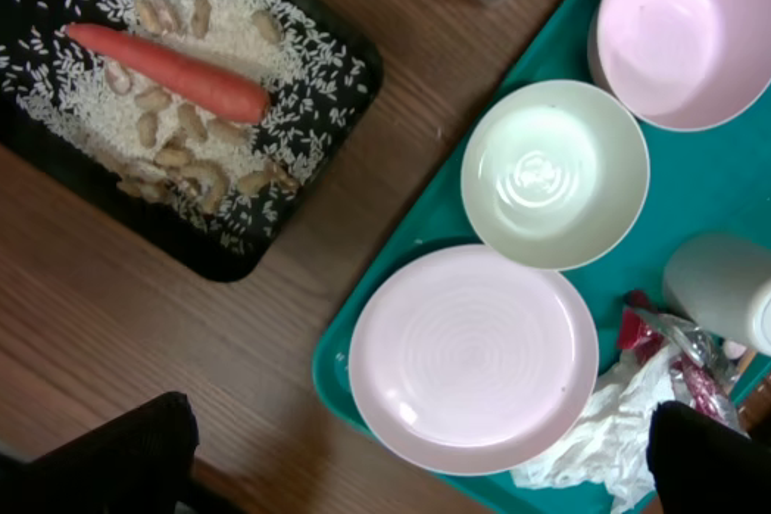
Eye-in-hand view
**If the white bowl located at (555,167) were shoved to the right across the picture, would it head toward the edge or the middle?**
The edge

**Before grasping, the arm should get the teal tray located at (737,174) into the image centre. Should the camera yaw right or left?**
Right

